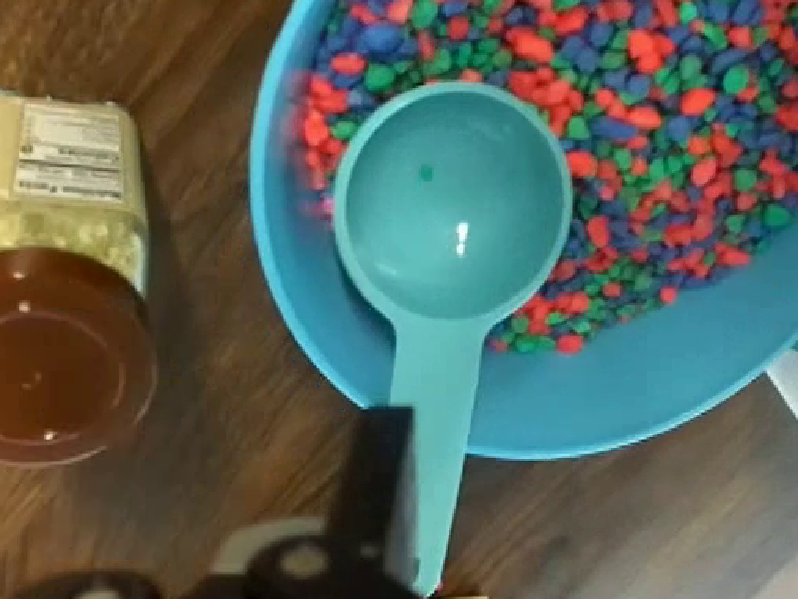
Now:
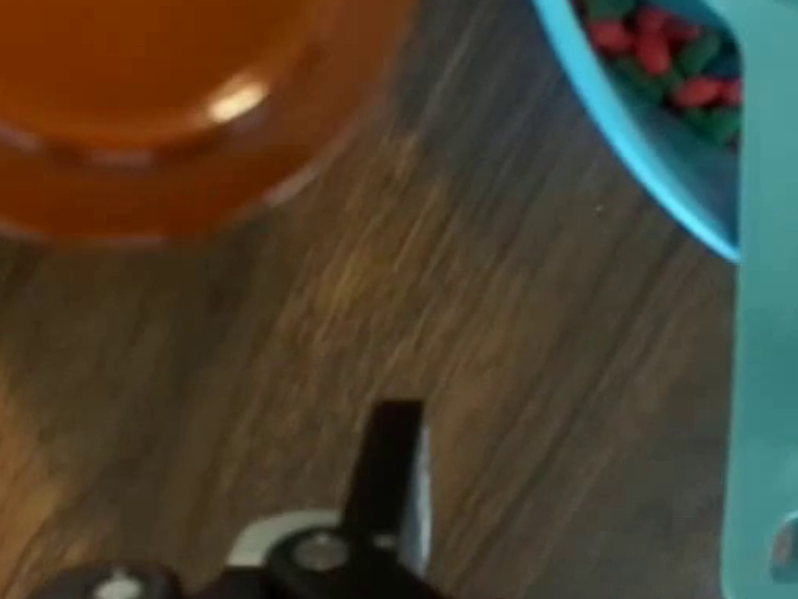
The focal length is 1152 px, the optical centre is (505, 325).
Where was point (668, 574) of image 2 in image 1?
hidden
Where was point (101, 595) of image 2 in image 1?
on the gripper
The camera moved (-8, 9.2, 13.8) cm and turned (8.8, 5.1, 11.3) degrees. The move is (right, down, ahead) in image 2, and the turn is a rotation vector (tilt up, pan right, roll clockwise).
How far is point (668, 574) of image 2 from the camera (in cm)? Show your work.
Same point in image 1: hidden, so can't triangulate
Estimated depth ≈ 26.7 cm
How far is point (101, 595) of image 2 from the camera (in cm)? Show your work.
Same point in image 1: it moves with the camera, so can't triangulate
Estimated depth ≈ 10.7 cm
